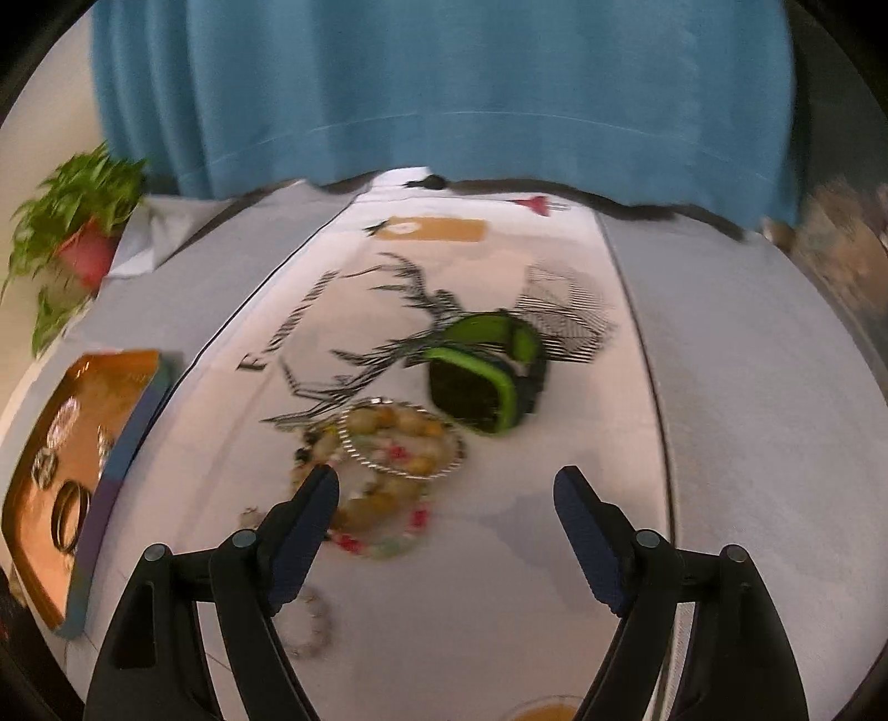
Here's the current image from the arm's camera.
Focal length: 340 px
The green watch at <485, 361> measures 56 mm across.
